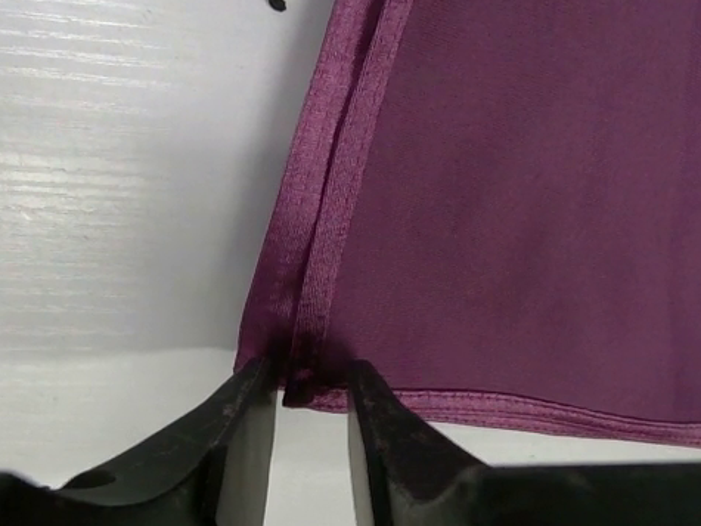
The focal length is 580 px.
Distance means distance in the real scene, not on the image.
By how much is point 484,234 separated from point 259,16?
0.075 metres

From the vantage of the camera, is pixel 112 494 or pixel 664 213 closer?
pixel 112 494

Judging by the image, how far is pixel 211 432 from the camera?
0.093 metres

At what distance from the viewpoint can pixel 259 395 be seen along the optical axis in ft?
0.383

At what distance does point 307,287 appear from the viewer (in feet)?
0.473

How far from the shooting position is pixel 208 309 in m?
0.151

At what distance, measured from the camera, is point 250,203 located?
0.458 feet

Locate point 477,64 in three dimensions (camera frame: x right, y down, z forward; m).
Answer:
(0.028, -0.045, 0.134)

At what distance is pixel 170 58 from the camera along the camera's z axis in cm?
12.2

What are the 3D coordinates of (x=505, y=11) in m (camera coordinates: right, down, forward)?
(0.034, -0.054, 0.130)

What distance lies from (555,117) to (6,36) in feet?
0.397

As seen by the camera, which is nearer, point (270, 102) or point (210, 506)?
point (210, 506)

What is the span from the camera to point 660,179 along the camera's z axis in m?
0.157

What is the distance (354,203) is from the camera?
14.0 centimetres

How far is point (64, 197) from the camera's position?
0.428 feet

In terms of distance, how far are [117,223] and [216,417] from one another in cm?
6.0

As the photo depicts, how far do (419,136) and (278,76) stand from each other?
0.036m

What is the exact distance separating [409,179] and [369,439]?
72 millimetres

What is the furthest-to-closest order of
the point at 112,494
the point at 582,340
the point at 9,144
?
the point at 582,340, the point at 9,144, the point at 112,494

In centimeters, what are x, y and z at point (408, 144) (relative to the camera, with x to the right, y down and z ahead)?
(1.3, -2.8, 13.9)

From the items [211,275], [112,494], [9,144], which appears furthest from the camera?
[211,275]

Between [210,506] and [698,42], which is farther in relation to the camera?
[698,42]
